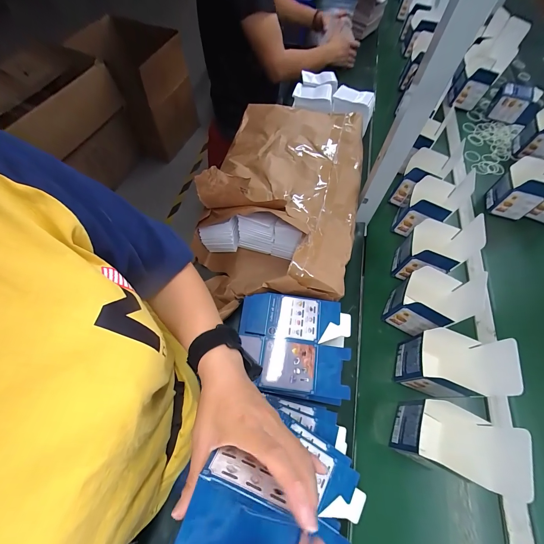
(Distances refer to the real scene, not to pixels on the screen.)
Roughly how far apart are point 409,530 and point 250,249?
1.933 ft

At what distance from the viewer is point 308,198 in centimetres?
58.2

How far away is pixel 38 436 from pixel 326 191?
1.874 feet

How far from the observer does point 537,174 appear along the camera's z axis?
2.118 feet

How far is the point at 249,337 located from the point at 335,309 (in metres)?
0.163

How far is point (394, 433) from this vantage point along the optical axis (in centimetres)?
46.3

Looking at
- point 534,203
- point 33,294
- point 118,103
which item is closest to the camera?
point 33,294

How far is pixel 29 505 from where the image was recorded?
0.148 metres

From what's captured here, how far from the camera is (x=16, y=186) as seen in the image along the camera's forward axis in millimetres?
167

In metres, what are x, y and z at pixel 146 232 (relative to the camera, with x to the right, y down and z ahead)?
(-0.134, -0.042, 0.283)

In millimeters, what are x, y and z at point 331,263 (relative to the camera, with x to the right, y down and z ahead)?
(112, -16, 503)

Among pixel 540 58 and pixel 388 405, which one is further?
pixel 540 58

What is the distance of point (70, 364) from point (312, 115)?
2.450 feet

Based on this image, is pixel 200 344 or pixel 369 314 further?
pixel 369 314

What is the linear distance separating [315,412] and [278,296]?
0.696 ft

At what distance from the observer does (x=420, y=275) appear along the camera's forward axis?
0.520 meters

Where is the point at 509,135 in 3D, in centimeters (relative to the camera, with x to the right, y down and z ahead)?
(73.3, -42.2, 82.4)

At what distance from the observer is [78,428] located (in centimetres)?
17.0

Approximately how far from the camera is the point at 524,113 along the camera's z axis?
2.720ft

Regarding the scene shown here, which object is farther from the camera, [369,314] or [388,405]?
[369,314]

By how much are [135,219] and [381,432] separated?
550mm

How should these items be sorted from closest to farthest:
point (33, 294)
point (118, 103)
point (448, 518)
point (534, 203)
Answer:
1. point (33, 294)
2. point (448, 518)
3. point (534, 203)
4. point (118, 103)

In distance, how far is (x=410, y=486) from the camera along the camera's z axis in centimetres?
46.8
